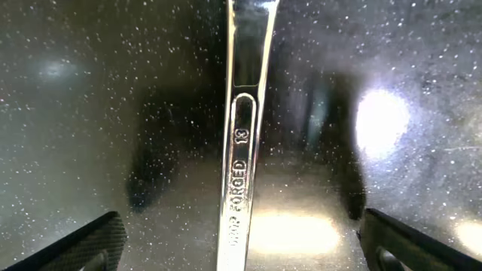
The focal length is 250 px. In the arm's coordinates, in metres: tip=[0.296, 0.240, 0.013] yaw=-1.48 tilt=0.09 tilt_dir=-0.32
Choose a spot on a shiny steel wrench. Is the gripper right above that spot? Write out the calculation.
Shiny steel wrench: pixel (251, 13)
Going straight down, the gripper lands at: (237, 219)
Offset right in the image ≈ 0.006 m
Offset up in the image ≈ 0.076 m
Image right, in the arm's axes = (cos(yaw), sin(yaw)) = (cos(-1.48), sin(-1.48)) = (0.091, -0.996)
Image up, in the arm's axes = (-sin(yaw), cos(yaw)) = (0.996, 0.091)
Move = offset right · image right + offset up · image up = 0.006 · (0.091, -0.996) + 0.076 · (0.996, 0.091) = (0.076, 0.001) m
Target = tip + move = (0.296, 0.240) + (0.076, 0.001) = (0.372, 0.241) m
Length of the move = √(0.076² + 0.001²) = 0.076 m
Lined up (within 0.02 m)? 0.076 ≥ 0.02, so no
